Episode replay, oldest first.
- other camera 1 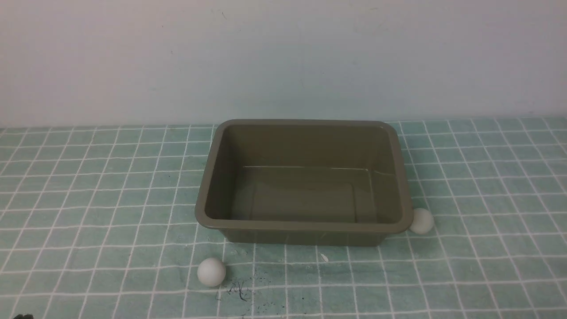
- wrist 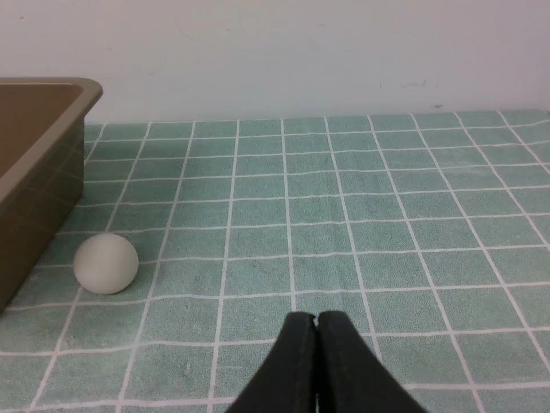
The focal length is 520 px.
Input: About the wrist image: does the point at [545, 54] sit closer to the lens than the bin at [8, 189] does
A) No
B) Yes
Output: A) No
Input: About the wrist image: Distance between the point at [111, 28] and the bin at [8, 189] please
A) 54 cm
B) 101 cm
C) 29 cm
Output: C) 29 cm
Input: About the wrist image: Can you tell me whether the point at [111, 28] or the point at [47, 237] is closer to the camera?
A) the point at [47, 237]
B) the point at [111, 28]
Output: A) the point at [47, 237]
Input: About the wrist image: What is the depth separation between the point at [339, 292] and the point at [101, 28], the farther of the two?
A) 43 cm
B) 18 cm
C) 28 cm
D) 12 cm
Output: B) 18 cm
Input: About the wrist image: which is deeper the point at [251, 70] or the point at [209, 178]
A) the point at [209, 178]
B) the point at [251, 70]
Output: B) the point at [251, 70]
